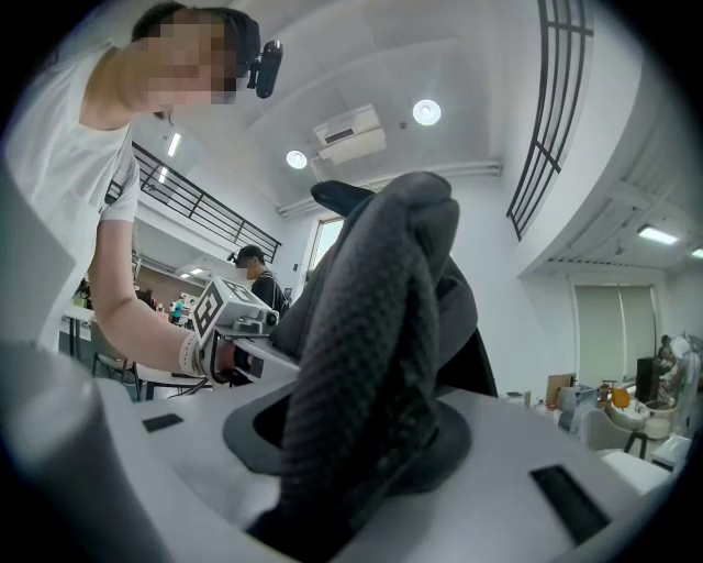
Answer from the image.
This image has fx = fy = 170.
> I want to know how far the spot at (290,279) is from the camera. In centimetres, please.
Looks like 430.6cm.
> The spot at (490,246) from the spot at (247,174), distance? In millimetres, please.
6335mm
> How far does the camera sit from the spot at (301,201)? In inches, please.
Roughly 178.0in from the viewpoint.
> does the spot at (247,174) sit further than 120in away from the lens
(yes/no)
yes
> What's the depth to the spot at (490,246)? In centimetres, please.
Estimated at 245.7cm.
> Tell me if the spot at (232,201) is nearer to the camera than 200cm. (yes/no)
no
